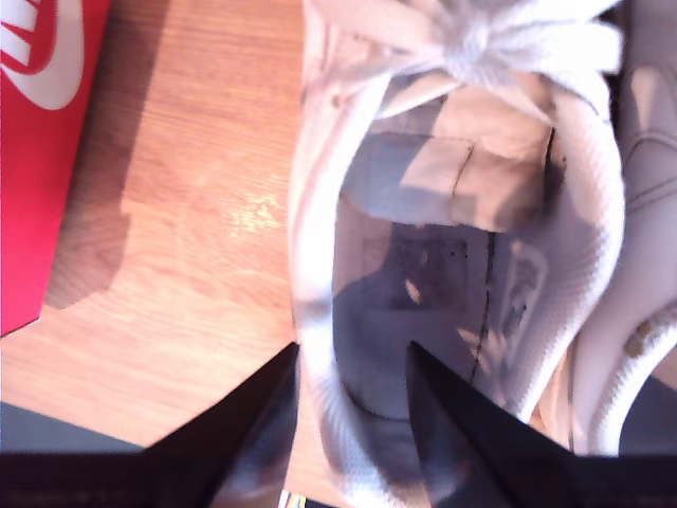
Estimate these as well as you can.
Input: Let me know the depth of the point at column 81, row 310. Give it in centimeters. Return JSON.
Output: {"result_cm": 24.5}
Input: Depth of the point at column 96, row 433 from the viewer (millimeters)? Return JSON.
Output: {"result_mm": 262}
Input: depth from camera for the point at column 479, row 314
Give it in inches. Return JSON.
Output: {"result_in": 7.4}
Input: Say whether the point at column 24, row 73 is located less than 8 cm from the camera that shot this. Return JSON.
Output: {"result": false}
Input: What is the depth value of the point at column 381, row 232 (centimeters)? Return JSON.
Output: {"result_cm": 19.0}
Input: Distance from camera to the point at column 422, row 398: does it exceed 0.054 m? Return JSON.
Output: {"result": true}
